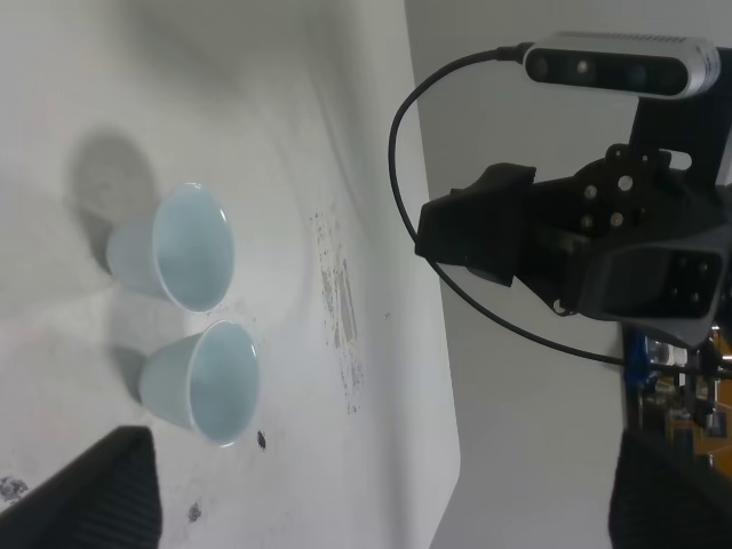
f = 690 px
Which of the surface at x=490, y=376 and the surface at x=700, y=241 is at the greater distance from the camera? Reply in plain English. Measured from the camera, the farther of the surface at x=490, y=376 and the surface at x=700, y=241 is the surface at x=490, y=376.
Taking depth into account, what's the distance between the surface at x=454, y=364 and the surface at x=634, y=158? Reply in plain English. The 3D distance between the surface at x=454, y=364 and the surface at x=634, y=158 comes to 26.9 in.
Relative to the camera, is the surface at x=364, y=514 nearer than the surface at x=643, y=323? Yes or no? No
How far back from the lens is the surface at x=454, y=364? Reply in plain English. Along the camera's viewing axis, the surface at x=454, y=364 is 36.5 in out.
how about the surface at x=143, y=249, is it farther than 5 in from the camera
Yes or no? Yes
